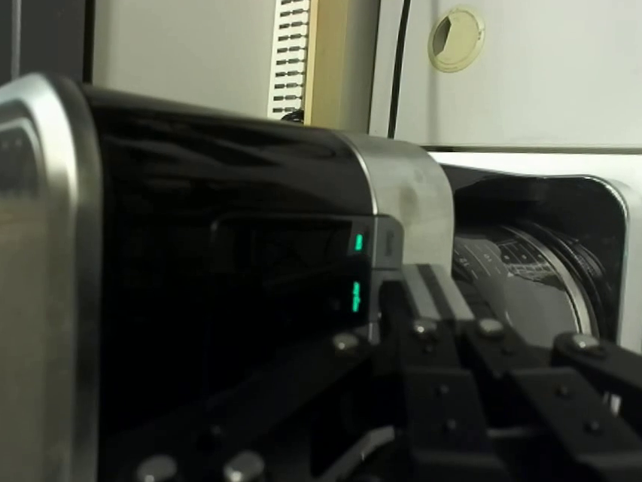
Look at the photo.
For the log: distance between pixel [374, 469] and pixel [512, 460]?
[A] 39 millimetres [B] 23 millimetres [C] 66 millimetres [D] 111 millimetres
[B] 23 millimetres
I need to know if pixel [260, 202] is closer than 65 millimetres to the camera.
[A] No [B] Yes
[A] No
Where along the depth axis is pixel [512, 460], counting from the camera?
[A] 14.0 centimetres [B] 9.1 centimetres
[B] 9.1 centimetres
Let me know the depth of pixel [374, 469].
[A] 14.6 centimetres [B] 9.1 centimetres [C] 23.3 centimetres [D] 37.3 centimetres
[B] 9.1 centimetres
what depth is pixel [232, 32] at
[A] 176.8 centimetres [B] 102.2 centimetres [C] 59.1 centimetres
[C] 59.1 centimetres
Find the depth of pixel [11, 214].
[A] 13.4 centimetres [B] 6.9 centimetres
[A] 13.4 centimetres
